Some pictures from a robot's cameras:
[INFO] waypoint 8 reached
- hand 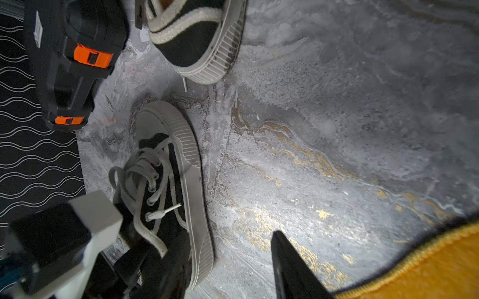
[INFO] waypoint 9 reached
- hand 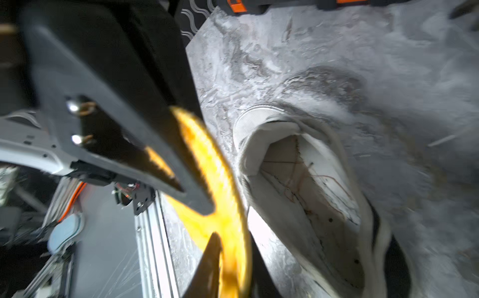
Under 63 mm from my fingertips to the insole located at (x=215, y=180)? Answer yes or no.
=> yes
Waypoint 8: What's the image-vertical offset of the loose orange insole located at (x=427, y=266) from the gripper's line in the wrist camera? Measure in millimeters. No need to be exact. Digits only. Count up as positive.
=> -32
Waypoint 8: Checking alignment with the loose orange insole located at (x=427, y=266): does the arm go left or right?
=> right
